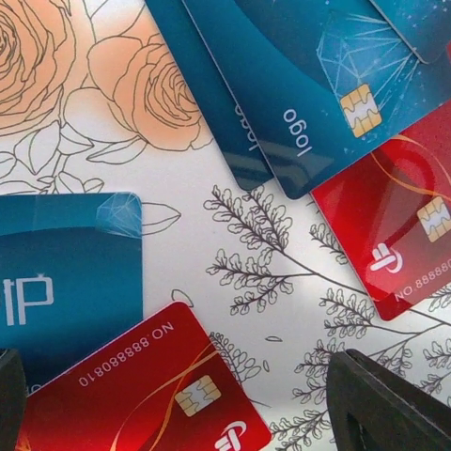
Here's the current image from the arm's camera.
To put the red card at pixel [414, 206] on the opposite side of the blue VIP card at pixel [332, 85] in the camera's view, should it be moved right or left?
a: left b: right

a

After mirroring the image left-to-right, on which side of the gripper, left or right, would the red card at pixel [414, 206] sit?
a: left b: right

a

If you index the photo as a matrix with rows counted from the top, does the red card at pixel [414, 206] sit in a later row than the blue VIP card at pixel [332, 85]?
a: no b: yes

b

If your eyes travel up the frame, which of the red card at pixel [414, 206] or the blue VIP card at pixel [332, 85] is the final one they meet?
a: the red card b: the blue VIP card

b

